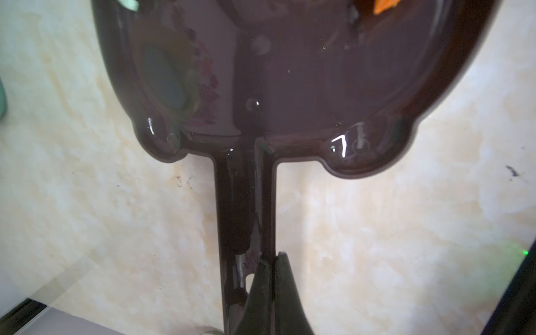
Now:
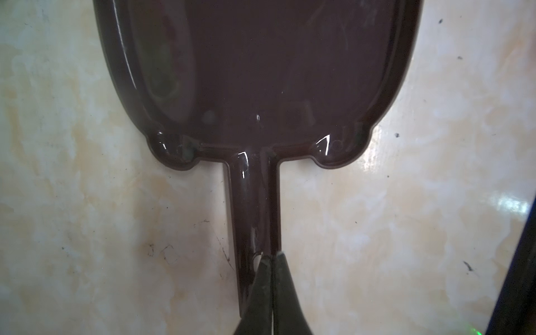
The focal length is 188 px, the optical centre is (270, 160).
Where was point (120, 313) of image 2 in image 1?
[169, 233]
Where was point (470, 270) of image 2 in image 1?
[514, 175]
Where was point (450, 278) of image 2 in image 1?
[485, 186]
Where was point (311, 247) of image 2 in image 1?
[318, 166]
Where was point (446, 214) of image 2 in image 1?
[483, 108]
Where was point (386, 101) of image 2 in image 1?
moved
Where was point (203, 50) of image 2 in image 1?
out of view
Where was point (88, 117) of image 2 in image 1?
[104, 67]
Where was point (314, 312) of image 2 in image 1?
[327, 229]
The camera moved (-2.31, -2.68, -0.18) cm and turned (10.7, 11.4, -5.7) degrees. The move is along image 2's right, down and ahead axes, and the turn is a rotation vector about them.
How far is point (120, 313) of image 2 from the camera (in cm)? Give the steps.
Match in image 1: (169, 233)
Lens distortion: small, but non-square pixels can throw off triangulation
Depth ≈ 15.3 cm
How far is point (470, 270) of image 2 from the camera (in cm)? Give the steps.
Match in image 1: (514, 175)
Lens distortion: small, but non-square pixels can throw off triangulation
Depth ≈ 12.1 cm
